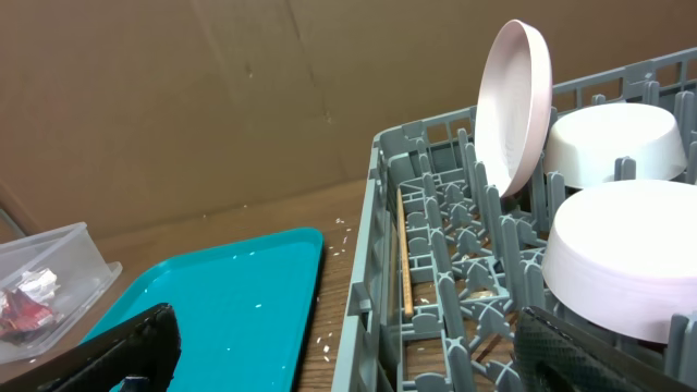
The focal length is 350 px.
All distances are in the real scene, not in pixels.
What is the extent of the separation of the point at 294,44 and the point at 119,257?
1.701 feet

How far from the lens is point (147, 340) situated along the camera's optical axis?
3.18 inches

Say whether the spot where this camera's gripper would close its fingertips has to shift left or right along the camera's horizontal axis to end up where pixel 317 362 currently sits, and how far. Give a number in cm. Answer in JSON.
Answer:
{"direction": "left", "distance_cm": 2.5}

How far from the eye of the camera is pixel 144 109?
645 millimetres

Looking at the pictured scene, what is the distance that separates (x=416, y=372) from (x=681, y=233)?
194mm

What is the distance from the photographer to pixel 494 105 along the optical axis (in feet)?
1.417

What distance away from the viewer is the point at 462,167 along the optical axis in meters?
0.498

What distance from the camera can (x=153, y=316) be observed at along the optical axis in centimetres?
8.4

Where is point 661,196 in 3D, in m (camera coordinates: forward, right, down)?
(0.228, 0.206, 0.001)

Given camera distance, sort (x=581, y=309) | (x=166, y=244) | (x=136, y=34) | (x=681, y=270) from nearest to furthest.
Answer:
(x=681, y=270), (x=581, y=309), (x=136, y=34), (x=166, y=244)

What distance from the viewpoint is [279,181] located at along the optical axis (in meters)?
0.675

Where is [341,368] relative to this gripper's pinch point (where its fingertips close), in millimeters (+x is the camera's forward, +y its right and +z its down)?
(89, -2, 56)

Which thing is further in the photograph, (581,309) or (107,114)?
(107,114)

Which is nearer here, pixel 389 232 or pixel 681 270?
pixel 681 270

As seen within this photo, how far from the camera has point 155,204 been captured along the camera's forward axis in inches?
29.50

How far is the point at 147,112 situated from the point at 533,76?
63.3 cm

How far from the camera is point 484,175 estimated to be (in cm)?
35.5

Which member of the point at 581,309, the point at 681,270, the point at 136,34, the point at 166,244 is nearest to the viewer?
the point at 681,270

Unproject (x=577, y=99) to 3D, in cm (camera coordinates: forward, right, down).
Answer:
(45.3, 30.1, -12.3)

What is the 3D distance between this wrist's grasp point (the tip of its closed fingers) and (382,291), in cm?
19.3

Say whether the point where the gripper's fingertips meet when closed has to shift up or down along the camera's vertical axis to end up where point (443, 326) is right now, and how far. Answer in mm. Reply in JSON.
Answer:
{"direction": "down", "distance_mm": 57}

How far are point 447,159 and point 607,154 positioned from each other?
21.3cm

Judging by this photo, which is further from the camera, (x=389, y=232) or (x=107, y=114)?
(x=107, y=114)

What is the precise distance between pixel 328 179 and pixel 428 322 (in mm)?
403

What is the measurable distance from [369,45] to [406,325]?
0.418m

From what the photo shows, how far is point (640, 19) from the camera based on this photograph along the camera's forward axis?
0.479m

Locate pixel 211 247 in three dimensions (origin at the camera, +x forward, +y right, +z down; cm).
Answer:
(58.2, -22.0, 8.8)
